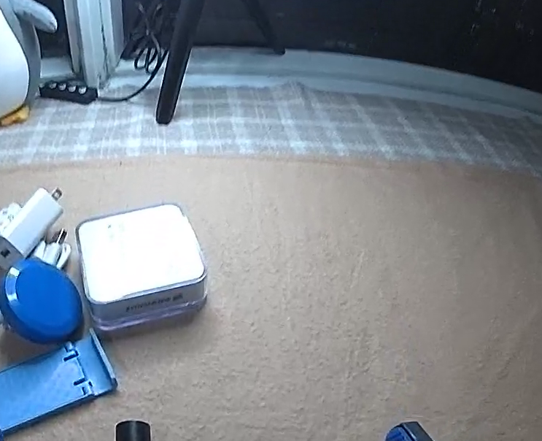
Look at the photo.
Please compare pixel (189,15) and pixel (363,420) and say which is nearer to the camera.

pixel (363,420)

What's the range from the camera to pixel (241,268), in centimetres? Digits only.

28.3

Check if pixel (342,274) is closer to camera than pixel (2,166).

yes

